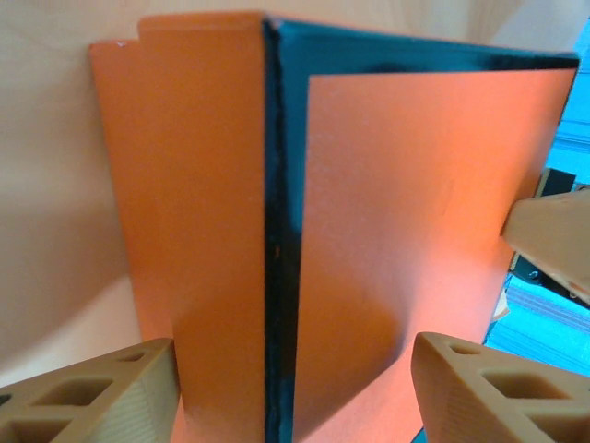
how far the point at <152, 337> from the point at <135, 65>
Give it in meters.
Around 0.078 m.
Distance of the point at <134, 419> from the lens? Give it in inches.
It's 2.7 in away.
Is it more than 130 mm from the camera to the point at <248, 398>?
no
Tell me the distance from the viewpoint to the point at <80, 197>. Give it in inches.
3.7 in, roughly.
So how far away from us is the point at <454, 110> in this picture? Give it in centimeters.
It's roughly 7.3 cm from the lens.
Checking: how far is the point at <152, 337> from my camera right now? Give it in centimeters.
Depth: 11.0 cm.
